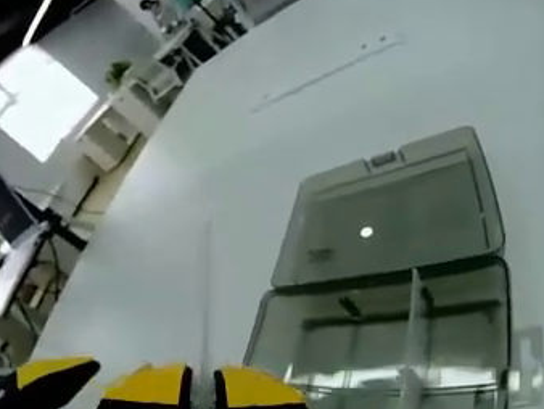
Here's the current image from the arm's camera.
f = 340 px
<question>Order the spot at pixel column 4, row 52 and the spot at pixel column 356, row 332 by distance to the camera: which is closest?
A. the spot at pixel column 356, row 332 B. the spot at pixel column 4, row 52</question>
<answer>A</answer>
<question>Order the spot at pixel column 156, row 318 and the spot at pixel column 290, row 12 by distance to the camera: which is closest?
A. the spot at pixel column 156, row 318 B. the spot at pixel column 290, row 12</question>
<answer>A</answer>
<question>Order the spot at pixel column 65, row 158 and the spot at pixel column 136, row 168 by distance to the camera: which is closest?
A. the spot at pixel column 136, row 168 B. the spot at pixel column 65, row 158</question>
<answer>A</answer>
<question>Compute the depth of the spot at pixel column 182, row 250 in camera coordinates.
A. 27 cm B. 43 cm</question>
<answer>B</answer>
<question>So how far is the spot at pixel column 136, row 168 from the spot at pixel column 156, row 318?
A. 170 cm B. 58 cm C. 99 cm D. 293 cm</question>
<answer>B</answer>
